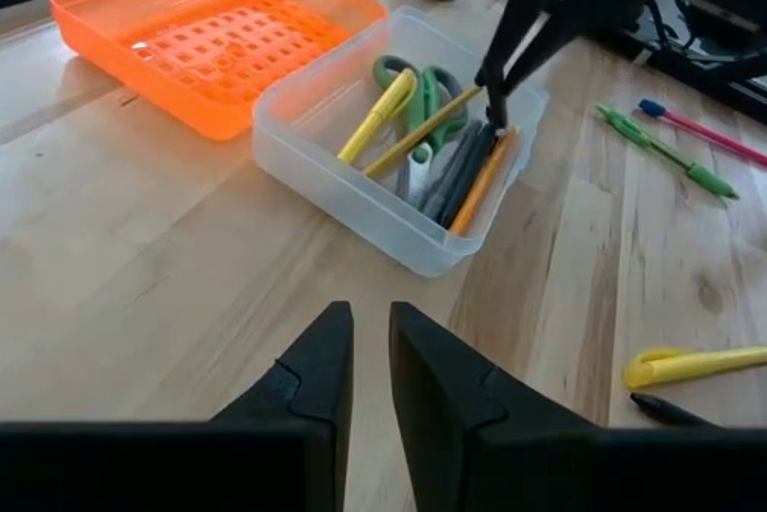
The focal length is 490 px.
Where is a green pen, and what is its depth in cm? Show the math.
Position in the image: (626, 126)
Endpoints: (596, 107), (735, 198)
Apparent size = √((735 - 596)² + (198 - 107)²) = 166 px
Physical size ≈ 14.1 cm
Distance from the camera = focal length · physical size / apparent size = 490 · 14.1 / 166 = 41.6 cm
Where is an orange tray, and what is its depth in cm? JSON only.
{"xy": [198, 31], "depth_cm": 33.7}
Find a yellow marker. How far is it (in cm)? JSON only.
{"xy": [659, 365], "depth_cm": 25.1}
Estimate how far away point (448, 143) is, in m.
0.339
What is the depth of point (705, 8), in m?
0.226
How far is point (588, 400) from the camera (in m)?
0.235
